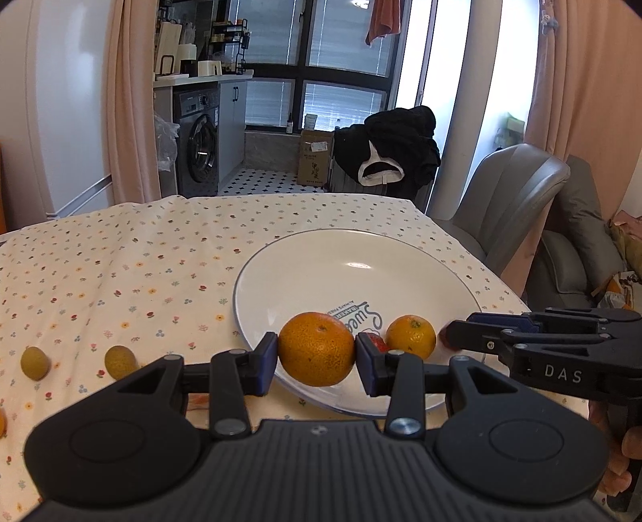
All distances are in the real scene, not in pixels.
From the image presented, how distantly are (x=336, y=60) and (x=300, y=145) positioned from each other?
34.46 inches

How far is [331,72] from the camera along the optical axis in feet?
7.19

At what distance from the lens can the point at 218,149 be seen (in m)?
1.93

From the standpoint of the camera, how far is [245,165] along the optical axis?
8.610ft

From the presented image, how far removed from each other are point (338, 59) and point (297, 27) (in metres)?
0.49

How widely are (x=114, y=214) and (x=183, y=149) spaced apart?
1258mm

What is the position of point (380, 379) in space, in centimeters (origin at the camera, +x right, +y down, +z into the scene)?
(2.2, 4.0, 10.0)

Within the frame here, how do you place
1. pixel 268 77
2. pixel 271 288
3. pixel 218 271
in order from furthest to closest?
pixel 268 77 > pixel 218 271 > pixel 271 288

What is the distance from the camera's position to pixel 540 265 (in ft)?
3.35

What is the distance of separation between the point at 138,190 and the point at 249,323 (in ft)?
3.61

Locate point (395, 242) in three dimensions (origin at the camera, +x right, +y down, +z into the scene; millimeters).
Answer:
(81, -27, 305)

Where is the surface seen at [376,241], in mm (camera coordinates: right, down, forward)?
(60, -28, 307)

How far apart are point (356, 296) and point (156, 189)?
1171mm

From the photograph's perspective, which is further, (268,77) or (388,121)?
(268,77)

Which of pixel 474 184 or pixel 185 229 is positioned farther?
pixel 474 184

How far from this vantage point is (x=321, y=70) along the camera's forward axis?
218.8 cm

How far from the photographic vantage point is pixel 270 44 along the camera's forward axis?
208.5 centimetres

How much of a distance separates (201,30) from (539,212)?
276.9 centimetres

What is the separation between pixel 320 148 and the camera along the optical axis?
2273 millimetres

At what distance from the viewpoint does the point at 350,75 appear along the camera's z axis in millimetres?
2191

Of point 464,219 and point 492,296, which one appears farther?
point 464,219

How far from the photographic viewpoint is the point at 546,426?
1.82 inches

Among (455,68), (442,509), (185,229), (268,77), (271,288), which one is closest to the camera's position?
(442,509)
